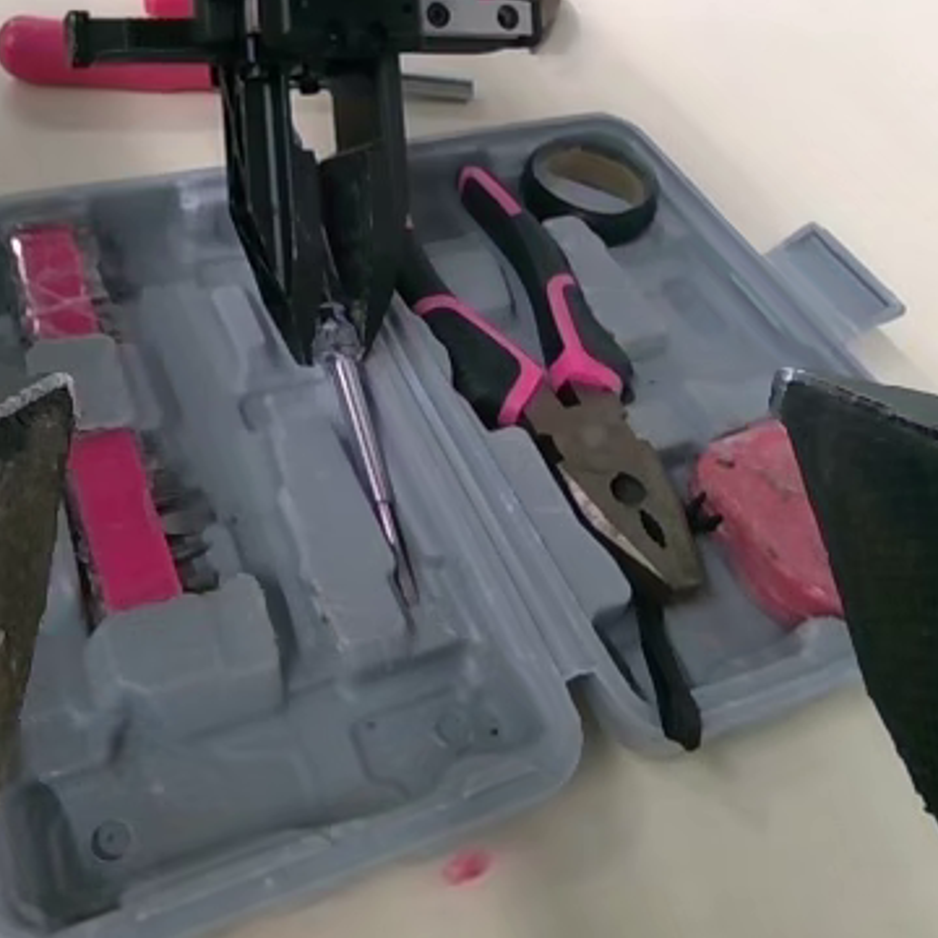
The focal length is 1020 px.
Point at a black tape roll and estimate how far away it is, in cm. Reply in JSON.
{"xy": [597, 181], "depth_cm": 33.8}
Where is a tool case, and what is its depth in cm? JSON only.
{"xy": [243, 741], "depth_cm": 19.8}
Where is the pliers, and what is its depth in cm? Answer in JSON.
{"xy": [569, 397], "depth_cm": 26.7}
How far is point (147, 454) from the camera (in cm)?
23.8
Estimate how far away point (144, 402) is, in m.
0.250
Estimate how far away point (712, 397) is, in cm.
27.1
